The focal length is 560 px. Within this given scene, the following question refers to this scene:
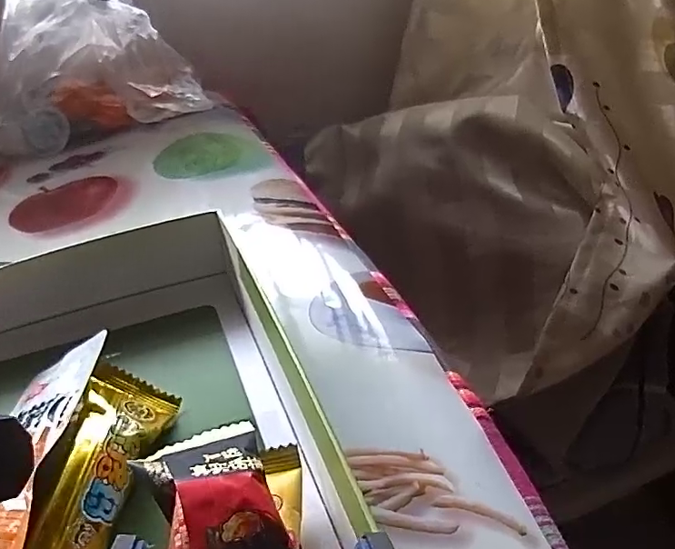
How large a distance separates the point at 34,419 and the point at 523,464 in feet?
1.656

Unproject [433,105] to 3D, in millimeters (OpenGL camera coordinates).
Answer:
(105, 182, -578)

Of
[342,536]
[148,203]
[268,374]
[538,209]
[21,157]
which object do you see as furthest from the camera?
[538,209]

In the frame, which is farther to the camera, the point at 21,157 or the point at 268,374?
the point at 21,157

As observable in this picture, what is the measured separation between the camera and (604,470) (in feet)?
1.844

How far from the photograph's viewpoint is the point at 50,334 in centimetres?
23.2

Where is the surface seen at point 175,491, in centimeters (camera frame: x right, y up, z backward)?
(-4.0, -5.3, -12.7)

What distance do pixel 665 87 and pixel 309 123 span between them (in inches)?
16.13

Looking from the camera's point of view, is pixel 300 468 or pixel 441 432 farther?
pixel 441 432

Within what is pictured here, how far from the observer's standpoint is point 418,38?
615mm

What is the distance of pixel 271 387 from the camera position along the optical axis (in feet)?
0.671

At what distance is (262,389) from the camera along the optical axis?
0.671 feet

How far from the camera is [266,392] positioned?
20.3 centimetres

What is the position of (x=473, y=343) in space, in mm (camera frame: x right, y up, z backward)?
(135, -63, -540)

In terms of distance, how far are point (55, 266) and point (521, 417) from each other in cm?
45.7

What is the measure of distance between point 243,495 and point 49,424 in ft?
0.253

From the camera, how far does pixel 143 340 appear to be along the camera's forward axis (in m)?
0.229

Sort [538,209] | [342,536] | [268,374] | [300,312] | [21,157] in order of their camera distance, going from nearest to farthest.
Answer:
[342,536], [268,374], [300,312], [21,157], [538,209]

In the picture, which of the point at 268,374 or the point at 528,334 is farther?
the point at 528,334

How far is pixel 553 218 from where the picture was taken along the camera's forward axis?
1.693ft

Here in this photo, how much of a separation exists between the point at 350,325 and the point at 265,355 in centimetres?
4.3

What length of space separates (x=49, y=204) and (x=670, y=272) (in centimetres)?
51.9

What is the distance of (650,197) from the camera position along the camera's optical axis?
18.16 inches
